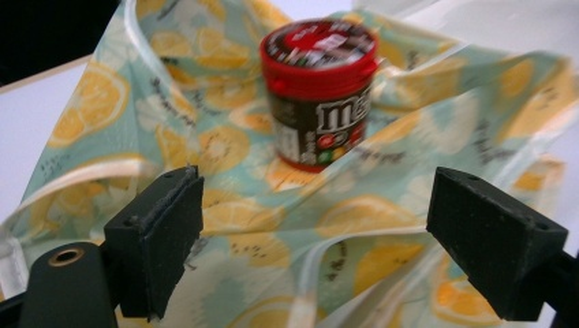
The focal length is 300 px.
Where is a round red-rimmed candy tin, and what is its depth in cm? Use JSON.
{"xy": [318, 52], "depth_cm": 15.0}
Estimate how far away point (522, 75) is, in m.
0.148
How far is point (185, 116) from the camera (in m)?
0.169
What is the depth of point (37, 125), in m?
0.269
